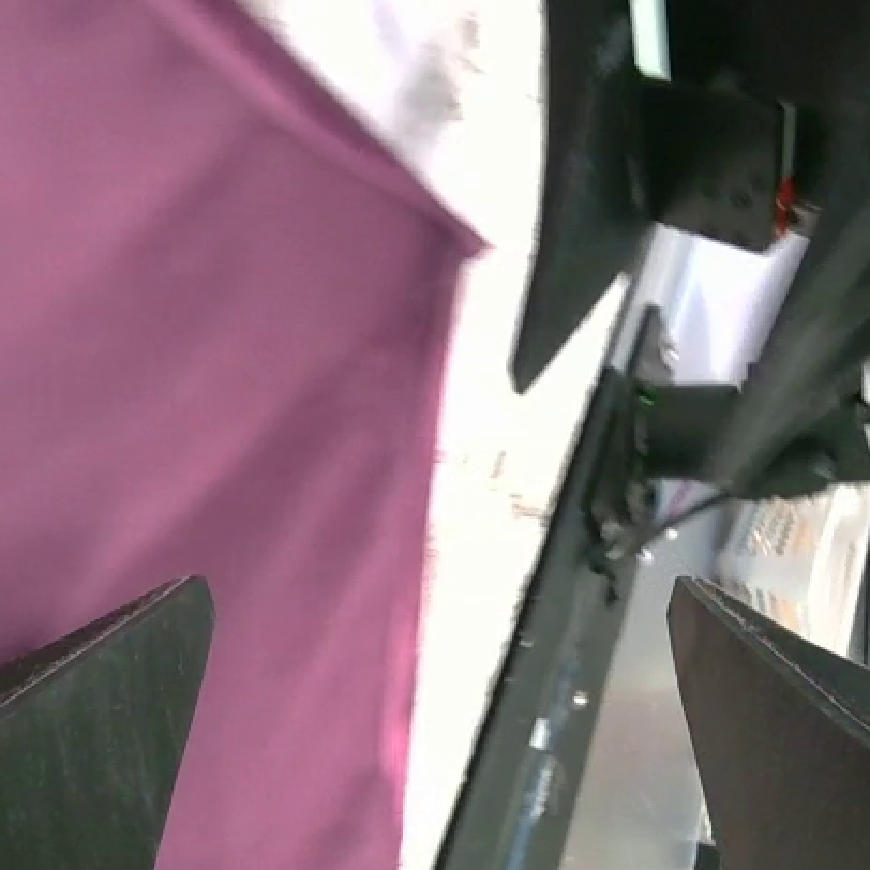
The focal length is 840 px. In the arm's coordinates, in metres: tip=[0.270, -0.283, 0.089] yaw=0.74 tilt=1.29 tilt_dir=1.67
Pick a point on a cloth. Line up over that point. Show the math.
Cloth: at (116, 296)
Going straight down, the gripper lands at: (124, 577)
Error right in the image ~ -0.003 m
Error up in the image ~ 0.060 m
Image right, in the arm's axes = (cos(yaw), sin(yaw)) = (cos(0.74), sin(0.74)) = (0.738, 0.674)
Image up, in the arm's axes = (-sin(yaw), cos(yaw)) = (-0.674, 0.738)
Move = error right * image right + error up * image up = -0.003 * (0.738, 0.674) + 0.060 * (-0.674, 0.738) = (-0.043, 0.042) m
New position = tip + move = (0.270, -0.283) + (-0.043, 0.042) = (0.227, -0.241) m
Length of the move = sqrt((-0.043)**2 + 0.042**2) = 0.060 m
Already lined up (within 0.02 m)? 0.060 >= 0.02, so no
